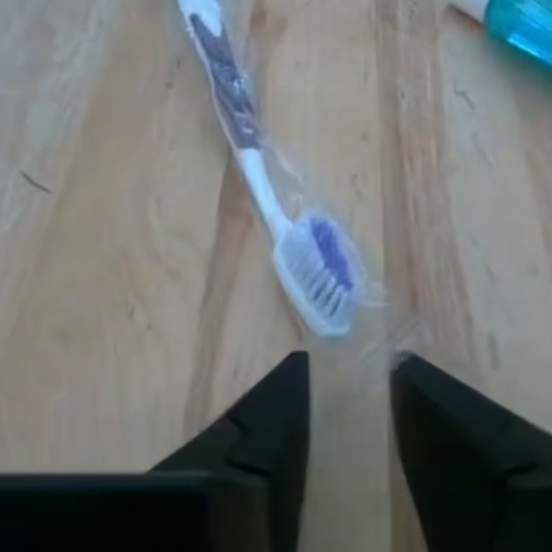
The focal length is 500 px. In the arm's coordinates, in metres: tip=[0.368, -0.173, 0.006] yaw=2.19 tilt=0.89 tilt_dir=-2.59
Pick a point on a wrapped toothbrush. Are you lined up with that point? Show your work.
Wrapped toothbrush: pixel (266, 193)
Spot straight below the gripper: (339, 385)
Error right in the picture ≈ -0.020 m
Error up in the picture ≈ 0.058 m
Picture right, in the arm's axes = (cos(yaw), sin(yaw)) = (cos(2.19), sin(2.19)) = (-0.580, 0.814)
Picture up, in the arm's axes = (-sin(yaw), cos(yaw)) = (-0.814, -0.580)
Move = error right · picture right + error up · picture up = -0.020 · (-0.580, 0.814) + 0.058 · (-0.814, -0.580) = (-0.036, -0.050) m
Goal = tip + move = (0.368, -0.173) + (-0.036, -0.050) = (0.332, -0.223) m
Length of the move = √((-0.036)² + (-0.050)²) = 0.062 m
Lined up (within 0.02 m)? 0.062 ≥ 0.02, so no
